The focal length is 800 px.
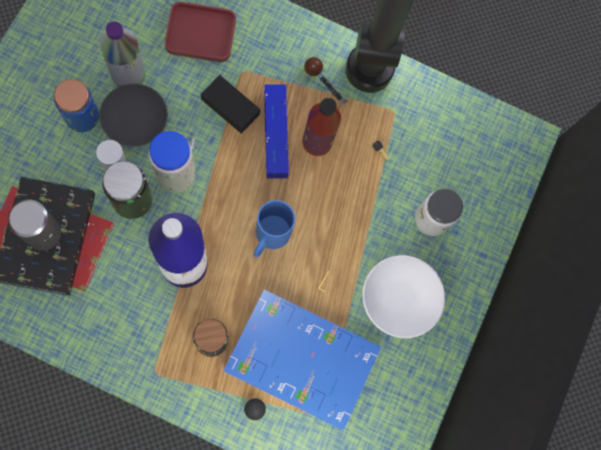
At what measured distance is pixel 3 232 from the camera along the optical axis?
4.911 ft

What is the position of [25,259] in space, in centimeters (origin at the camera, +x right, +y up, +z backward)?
(-50.5, -6.3, -146.3)

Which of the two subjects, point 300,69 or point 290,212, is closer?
point 290,212

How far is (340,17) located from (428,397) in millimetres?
1597

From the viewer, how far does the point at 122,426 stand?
2.347 m

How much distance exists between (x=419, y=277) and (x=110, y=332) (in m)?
0.595

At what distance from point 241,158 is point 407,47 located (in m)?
1.315

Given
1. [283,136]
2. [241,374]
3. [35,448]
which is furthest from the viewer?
[35,448]

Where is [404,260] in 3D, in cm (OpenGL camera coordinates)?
(19.9, -6.7, -152.5)

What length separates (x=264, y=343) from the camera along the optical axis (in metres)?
1.470

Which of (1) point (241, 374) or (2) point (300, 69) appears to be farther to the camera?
(2) point (300, 69)

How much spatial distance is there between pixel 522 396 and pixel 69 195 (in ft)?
2.894

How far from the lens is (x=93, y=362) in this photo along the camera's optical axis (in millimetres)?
1469

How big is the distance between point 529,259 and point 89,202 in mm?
832

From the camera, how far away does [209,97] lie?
1574 mm

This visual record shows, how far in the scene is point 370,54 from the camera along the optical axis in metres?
1.508

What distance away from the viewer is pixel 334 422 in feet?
4.747

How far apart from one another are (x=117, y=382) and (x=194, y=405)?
148 mm

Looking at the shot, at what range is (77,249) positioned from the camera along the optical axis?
1474mm

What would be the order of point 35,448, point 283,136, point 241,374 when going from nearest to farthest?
1. point 241,374
2. point 283,136
3. point 35,448

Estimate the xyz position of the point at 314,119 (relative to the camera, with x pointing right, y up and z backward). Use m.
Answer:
(0.025, 0.193, -1.454)

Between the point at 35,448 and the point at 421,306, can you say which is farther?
the point at 35,448

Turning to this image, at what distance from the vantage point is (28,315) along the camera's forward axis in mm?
1479
